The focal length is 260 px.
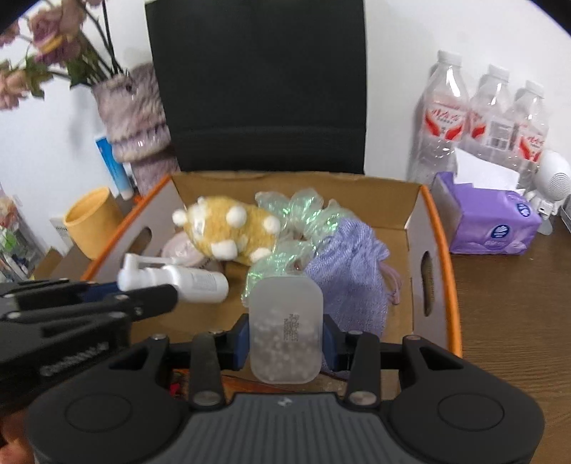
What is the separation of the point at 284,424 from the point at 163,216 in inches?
13.28

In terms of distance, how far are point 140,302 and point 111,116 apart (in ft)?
1.101

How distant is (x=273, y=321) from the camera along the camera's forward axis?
12.9cm

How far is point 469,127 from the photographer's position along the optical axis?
0.263m

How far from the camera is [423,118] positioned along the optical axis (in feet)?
0.935

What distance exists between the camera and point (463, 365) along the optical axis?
2.46 inches

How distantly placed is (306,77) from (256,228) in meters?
0.163

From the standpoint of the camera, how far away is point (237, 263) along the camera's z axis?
296 millimetres

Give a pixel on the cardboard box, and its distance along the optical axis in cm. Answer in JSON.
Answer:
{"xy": [434, 257], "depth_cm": 20.7}

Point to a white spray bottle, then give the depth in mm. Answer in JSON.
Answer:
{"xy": [178, 280], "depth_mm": 174}

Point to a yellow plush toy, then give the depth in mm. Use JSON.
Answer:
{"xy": [228, 228], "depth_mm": 215}

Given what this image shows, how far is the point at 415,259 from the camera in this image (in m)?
0.258

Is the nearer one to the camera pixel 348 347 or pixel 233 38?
pixel 348 347

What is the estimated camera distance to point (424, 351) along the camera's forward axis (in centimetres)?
7.8

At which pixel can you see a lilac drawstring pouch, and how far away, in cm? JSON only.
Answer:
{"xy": [352, 275], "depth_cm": 22.9}

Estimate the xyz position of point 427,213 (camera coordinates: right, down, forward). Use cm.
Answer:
(14.3, -4.4, 23.7)

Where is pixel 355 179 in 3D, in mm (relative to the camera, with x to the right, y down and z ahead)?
(77, -86, 278)

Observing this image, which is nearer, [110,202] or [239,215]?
[239,215]

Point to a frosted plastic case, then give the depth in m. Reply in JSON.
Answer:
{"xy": [284, 328], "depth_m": 0.129}

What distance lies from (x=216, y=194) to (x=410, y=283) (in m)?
0.263

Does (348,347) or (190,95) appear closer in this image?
(348,347)

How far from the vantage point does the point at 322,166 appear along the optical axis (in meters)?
0.294
